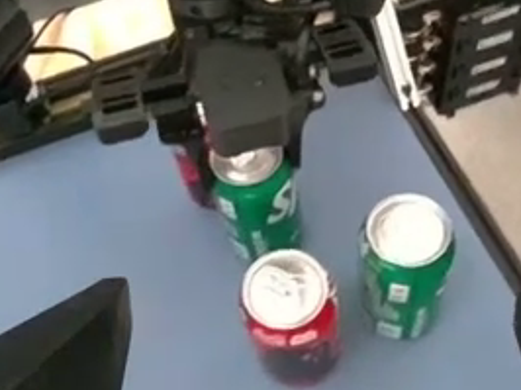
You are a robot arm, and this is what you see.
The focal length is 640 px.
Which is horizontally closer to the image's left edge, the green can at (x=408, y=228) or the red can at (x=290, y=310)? The red can.
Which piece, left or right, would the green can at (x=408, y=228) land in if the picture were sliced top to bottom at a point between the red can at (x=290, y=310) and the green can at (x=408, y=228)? Right.
